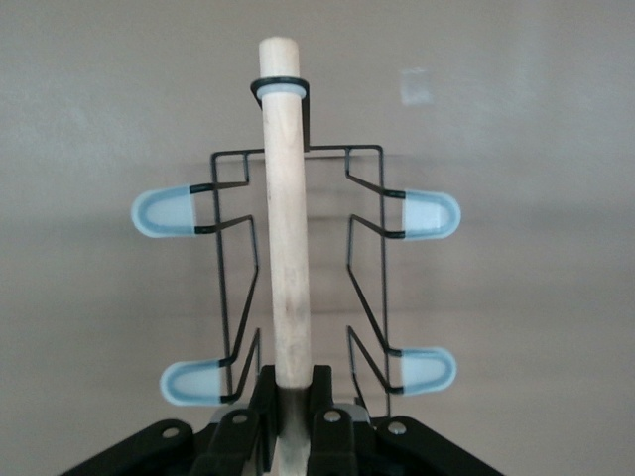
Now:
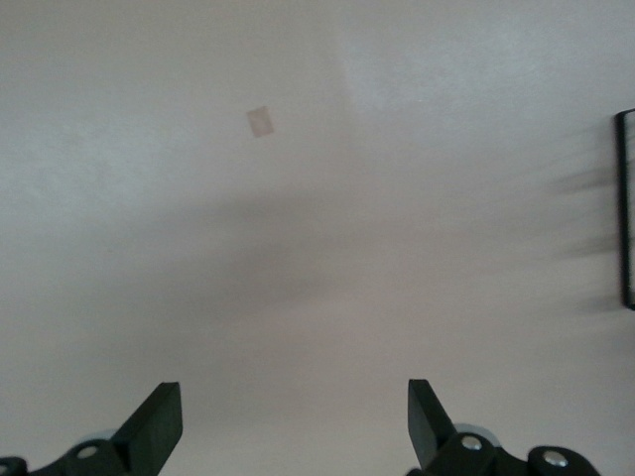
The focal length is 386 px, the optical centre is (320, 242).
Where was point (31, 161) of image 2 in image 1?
[84, 71]
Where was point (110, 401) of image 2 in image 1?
[105, 420]
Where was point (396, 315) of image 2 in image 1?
[516, 360]
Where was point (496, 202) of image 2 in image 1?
out of view
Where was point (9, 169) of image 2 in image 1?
[49, 76]
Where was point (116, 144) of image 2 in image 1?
[213, 73]
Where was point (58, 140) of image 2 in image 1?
[131, 51]
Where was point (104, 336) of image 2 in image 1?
[122, 330]
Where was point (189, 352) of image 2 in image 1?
[235, 369]
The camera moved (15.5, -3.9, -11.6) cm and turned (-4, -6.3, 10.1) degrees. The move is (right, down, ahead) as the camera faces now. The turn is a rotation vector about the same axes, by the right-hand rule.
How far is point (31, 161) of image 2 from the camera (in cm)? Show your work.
In image 1: (84, 71)
Lens distortion: small
With the camera's turn undone = (84, 71) rotated by (4, 6.3, -10.1) degrees = (106, 89)
Parallax in x = 106 - 31 = 75 px
Pixels from centre = 106 - 320 = -214 px
Depth = (focal length * move right - pixels from centre * move ahead) / parallax = (386 * 15.5 - (-214) * (-11.6)) / 75 = (5983 - 2482.4) / 75 = 3500.6 / 75 = 46.7 cm
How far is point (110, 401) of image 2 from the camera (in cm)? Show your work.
In image 1: (105, 420)
Lens distortion: small
With the camera's turn undone = (105, 420) rotated by (4, 6.3, -10.1) degrees = (192, 409)
Parallax in x = 192 - 110 = 82 px
Pixels from centre = 192 - 320 = -128 px
Depth = (focal length * move right - pixels from centre * move ahead) / parallax = (386 * 15.5 - (-128) * (-11.6)) / 82 = (5983 - 1484.8) / 82 = 4498.2 / 82 = 54.9 cm
